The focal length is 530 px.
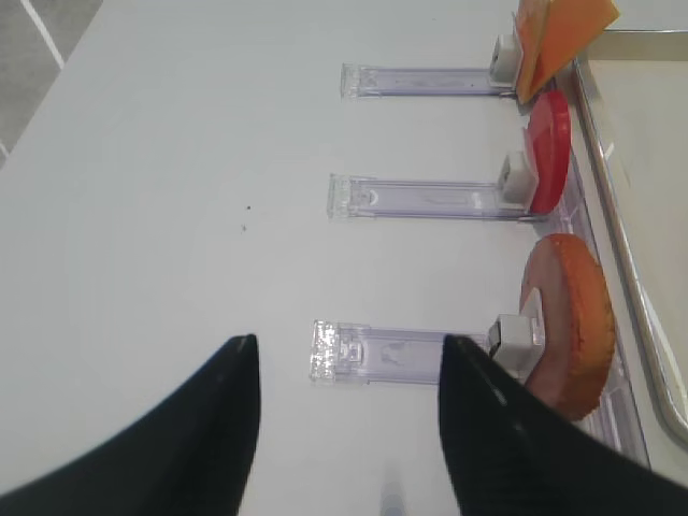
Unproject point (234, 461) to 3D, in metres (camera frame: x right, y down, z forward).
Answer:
(-0.021, 0.043, 0.100)

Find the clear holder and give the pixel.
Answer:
[376,356]

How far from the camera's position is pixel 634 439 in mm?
297

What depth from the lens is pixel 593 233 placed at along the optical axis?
377 mm

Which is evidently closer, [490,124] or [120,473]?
[120,473]

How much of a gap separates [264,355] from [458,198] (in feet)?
0.604

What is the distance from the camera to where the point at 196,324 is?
0.349 m

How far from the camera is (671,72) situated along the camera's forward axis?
473 millimetres

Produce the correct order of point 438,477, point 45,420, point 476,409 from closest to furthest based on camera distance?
point 476,409, point 438,477, point 45,420

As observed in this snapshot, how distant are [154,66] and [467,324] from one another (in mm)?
385

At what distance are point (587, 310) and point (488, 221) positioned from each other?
0.155 m

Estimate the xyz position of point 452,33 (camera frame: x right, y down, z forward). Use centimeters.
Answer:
(10.5, -19.6, 52.0)

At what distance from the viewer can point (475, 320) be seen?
341mm

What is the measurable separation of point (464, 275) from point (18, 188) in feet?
1.174

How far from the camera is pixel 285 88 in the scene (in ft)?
1.590

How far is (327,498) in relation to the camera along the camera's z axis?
0.285 meters

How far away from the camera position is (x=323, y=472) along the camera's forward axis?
292 millimetres

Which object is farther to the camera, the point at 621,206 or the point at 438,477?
the point at 621,206
